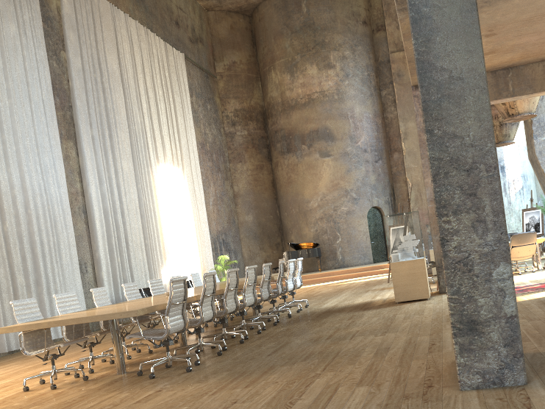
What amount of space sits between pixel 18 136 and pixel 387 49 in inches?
707

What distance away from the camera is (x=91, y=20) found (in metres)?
17.4

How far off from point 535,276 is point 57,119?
11.0 metres

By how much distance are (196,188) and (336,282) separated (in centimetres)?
582

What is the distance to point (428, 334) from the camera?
699 cm

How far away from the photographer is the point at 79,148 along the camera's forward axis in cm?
1593

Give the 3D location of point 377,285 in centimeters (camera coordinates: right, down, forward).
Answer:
(276, 212, 1670)

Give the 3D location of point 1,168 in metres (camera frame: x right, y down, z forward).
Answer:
(-5.17, -0.67, 12.84)

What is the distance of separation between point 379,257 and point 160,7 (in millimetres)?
12321

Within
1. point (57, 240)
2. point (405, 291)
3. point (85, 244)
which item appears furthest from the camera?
point (85, 244)

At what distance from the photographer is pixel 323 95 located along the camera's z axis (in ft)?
85.9

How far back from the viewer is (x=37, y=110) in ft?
47.1

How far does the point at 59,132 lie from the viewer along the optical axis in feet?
50.3

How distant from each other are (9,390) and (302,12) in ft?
71.5

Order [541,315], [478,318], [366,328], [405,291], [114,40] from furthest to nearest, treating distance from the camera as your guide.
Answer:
[114,40], [405,291], [366,328], [541,315], [478,318]

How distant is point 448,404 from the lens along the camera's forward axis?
393 centimetres

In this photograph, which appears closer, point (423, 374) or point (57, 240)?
point (423, 374)

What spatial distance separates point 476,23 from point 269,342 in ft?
17.0

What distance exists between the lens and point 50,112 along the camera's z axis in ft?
48.8

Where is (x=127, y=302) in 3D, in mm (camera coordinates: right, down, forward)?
(-2003, 1365, 8991)

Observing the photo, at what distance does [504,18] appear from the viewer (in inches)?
349

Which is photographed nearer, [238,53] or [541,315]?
[541,315]

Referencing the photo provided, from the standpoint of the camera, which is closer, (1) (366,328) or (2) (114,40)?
(1) (366,328)
